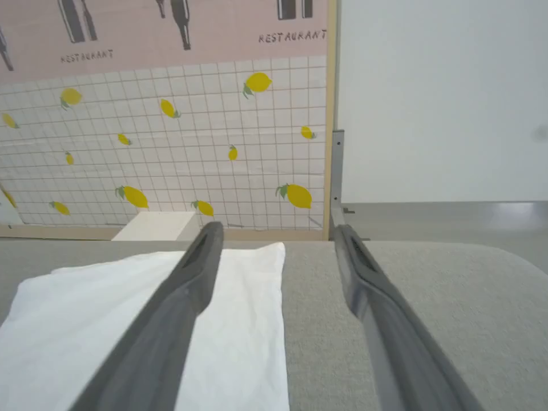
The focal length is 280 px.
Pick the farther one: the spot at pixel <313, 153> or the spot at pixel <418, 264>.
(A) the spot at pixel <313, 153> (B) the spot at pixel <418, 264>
A
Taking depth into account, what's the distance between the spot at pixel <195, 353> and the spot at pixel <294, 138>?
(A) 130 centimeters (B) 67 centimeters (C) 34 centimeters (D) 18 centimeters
B
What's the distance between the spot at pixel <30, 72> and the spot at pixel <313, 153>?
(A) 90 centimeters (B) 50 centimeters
A
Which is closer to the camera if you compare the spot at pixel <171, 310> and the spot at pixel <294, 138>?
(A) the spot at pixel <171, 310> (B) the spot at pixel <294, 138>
A
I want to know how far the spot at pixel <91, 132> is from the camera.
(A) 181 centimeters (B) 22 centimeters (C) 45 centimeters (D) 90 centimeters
D
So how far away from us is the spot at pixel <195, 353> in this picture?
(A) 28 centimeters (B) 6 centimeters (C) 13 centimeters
A
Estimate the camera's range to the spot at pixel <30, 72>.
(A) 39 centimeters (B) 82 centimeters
B
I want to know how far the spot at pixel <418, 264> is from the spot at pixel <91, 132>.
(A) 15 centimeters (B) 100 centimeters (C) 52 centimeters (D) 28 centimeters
B
